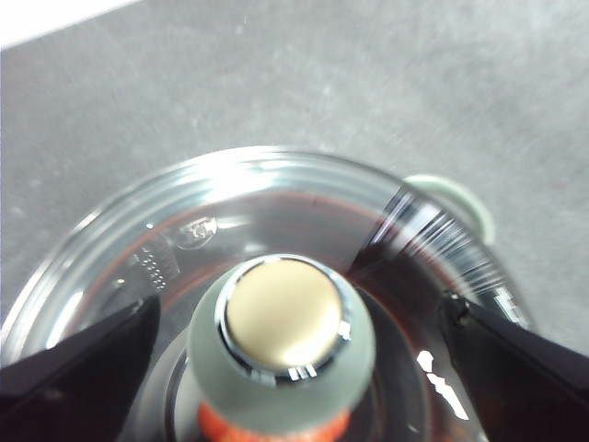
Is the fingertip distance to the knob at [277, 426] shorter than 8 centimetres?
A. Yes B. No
A
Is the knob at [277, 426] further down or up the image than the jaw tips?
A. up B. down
B
